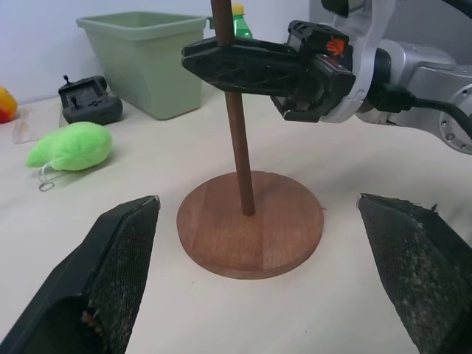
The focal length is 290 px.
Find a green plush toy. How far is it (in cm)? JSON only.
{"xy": [71, 145], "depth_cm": 34.5}
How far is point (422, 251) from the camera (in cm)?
6.9
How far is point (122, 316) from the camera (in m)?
0.070
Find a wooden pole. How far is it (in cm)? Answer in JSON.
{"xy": [237, 133], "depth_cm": 21.5}
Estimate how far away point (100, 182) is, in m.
0.351
